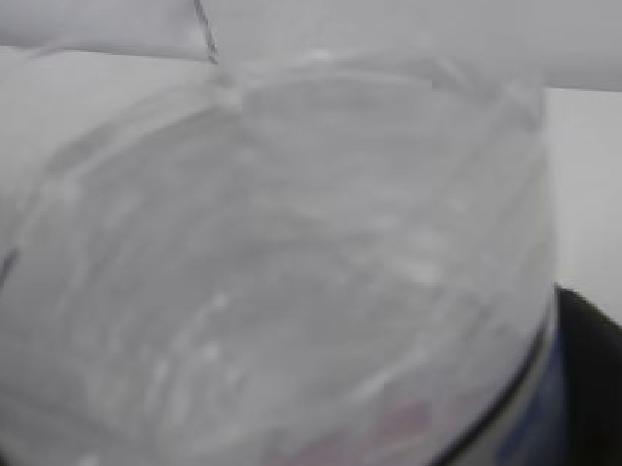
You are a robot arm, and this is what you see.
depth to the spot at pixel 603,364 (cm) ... 9.4
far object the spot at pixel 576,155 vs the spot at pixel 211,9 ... spot at pixel 211,9
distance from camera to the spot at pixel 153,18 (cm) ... 52.6
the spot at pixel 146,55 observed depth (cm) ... 56.2
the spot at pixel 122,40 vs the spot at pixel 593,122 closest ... spot at pixel 593,122
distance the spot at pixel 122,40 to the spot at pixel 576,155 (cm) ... 38.9
